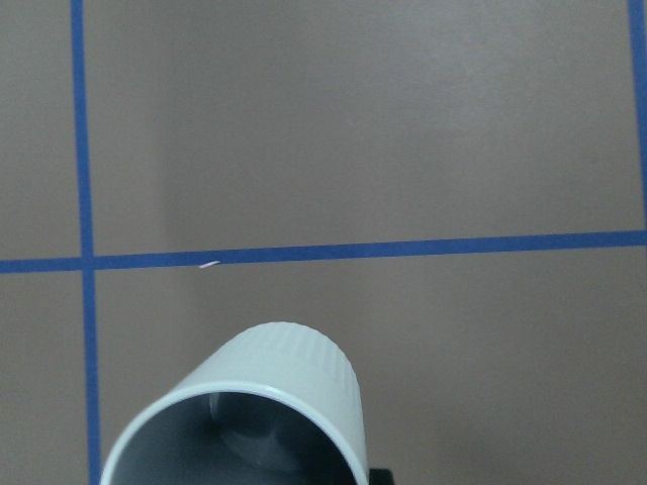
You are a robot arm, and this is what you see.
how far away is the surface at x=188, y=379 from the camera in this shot The depth is 13.2 cm.
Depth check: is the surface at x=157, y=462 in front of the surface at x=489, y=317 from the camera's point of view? Yes
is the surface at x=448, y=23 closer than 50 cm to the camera Yes
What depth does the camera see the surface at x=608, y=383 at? 30.2 cm, roughly.
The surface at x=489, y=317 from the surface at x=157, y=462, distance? roughly 23.5 cm
